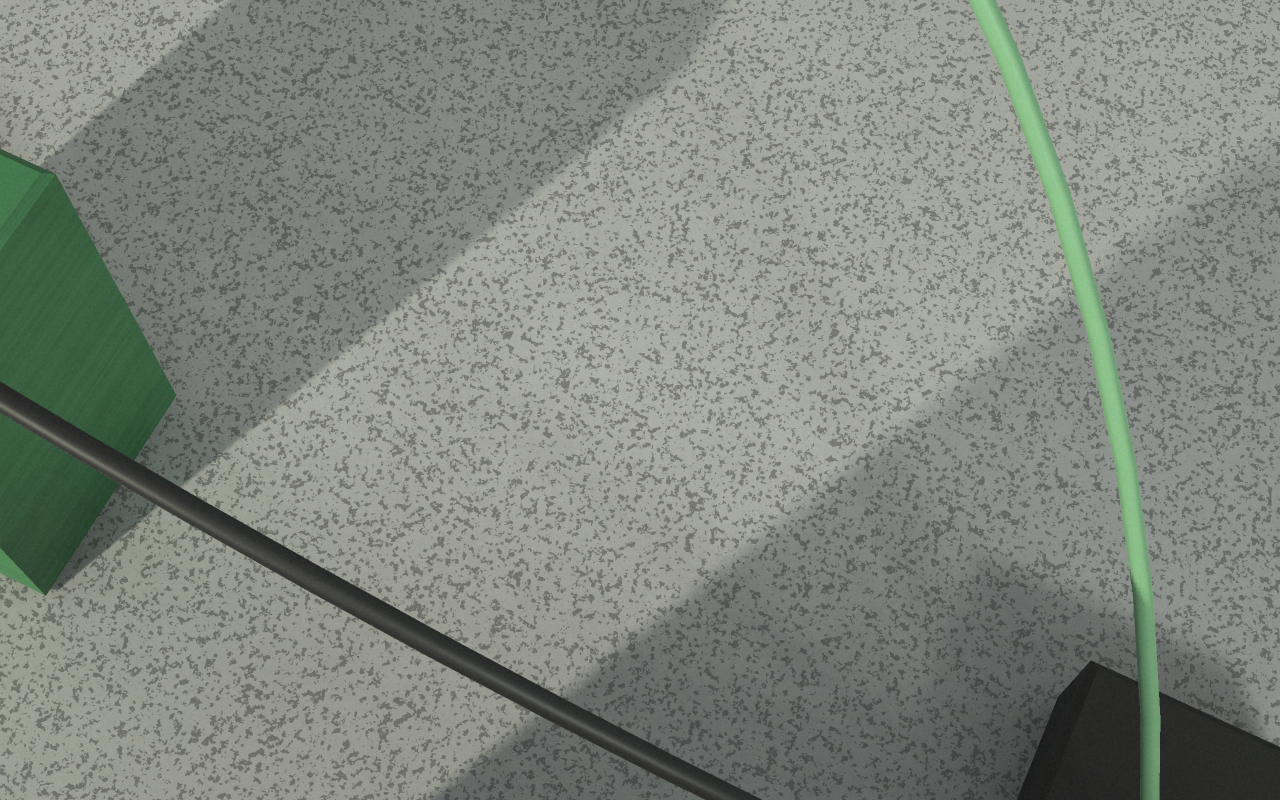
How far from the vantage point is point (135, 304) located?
520 millimetres

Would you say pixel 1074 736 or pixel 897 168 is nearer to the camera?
pixel 1074 736

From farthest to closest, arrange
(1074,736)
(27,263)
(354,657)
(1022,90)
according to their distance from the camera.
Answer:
(354,657) → (1074,736) → (27,263) → (1022,90)

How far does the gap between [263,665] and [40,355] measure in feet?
0.346

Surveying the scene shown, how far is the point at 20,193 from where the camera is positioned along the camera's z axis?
0.392 m

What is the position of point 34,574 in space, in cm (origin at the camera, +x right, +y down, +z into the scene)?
(-15.8, 4.6, 47.0)

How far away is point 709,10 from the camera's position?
0.564 m

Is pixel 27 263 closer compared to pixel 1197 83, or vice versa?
pixel 27 263

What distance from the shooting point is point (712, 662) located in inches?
18.89

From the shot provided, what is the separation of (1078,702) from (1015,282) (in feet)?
0.460

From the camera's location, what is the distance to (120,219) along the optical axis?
53.1 cm

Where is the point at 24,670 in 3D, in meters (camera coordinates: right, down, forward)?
(-0.163, 0.072, 0.476)

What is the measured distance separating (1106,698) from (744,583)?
0.102 meters

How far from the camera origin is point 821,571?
49.0 cm

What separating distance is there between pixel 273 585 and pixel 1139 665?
23.1cm

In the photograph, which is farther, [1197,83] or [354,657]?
[1197,83]

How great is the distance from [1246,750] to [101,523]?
30.4 centimetres

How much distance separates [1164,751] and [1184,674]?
0.053m

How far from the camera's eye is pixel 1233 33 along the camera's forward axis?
22.19 inches

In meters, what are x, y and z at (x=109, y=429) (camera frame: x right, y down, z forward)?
(-0.140, 0.008, 0.476)

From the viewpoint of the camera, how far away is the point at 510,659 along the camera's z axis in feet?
1.572

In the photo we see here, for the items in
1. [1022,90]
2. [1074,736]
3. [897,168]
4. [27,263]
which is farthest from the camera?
[897,168]

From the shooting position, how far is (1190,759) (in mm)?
431
